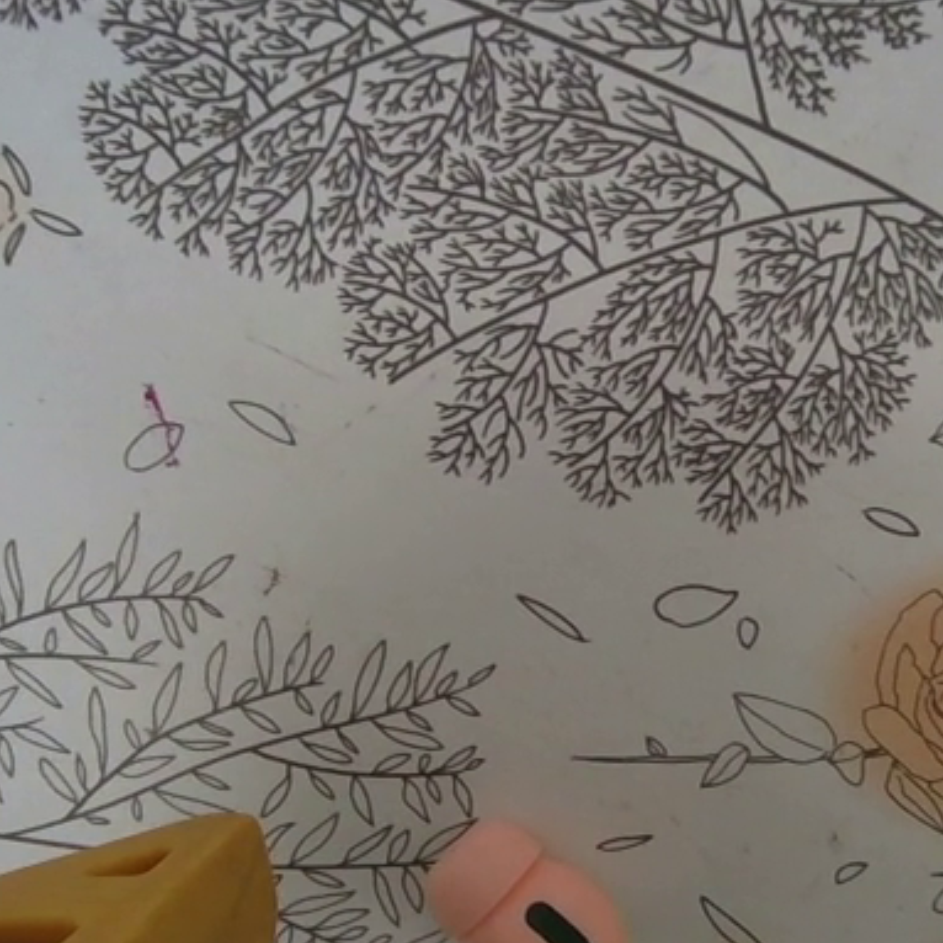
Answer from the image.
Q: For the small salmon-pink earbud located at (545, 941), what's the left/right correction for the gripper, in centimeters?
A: left: 0.8
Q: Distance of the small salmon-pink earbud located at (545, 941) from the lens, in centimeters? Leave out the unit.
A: 9.7
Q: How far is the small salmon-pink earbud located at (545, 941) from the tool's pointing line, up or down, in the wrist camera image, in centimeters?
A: down: 1.0
